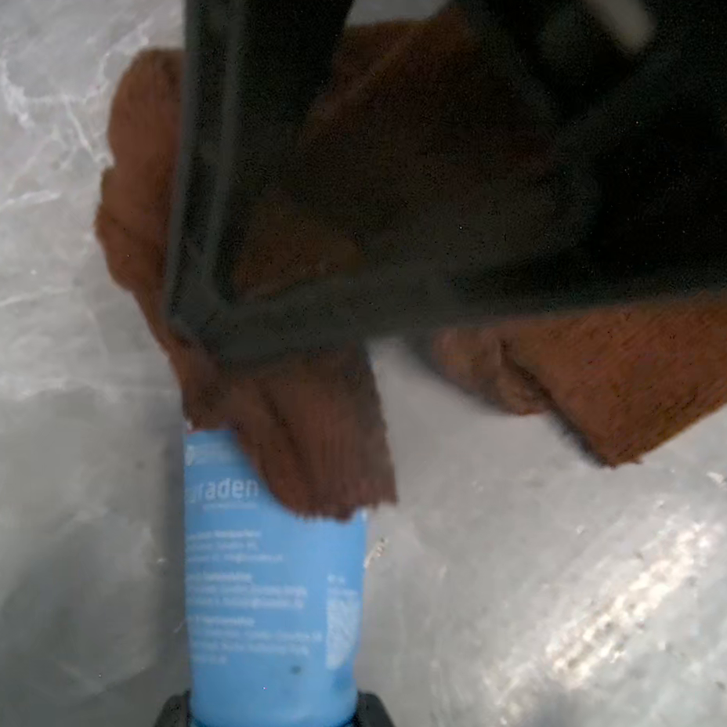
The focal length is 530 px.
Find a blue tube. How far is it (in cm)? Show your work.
Position in the image: (272, 566)
Edges: (191, 661), (352, 662)
Size in pixels = √((352 - 191)² + (662 - 661)²) = 161 px
Actual size ≈ 2.8 cm
Depth = focal length × actual size / size in pixels = 530 × 2.8 / 161 = 9.2 cm
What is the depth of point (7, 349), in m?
0.123
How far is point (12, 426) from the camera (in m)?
0.120
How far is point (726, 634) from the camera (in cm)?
9.7
